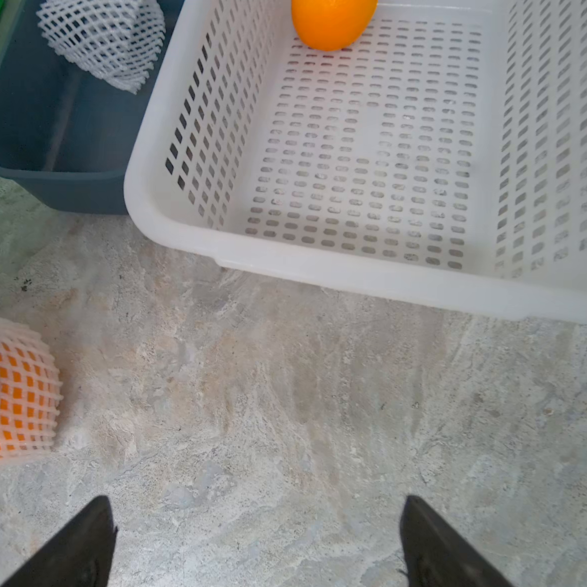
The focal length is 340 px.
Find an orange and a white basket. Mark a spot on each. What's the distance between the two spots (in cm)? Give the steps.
Orange: pixel (328, 21), depth: about 29.1 cm
White basket: pixel (455, 164), depth: about 27.7 cm
Gap in the image plane: about 15.7 cm
Depth gap = 29.1 - 27.7 = 1.4 cm
Straight-line distance = sqrt(gap in the image plane^2 + depth gap^2) = sqrt(15.7^2 + 1.4^2) = 15.8 cm
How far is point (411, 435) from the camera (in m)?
0.23
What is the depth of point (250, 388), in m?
0.26
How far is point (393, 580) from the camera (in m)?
0.21
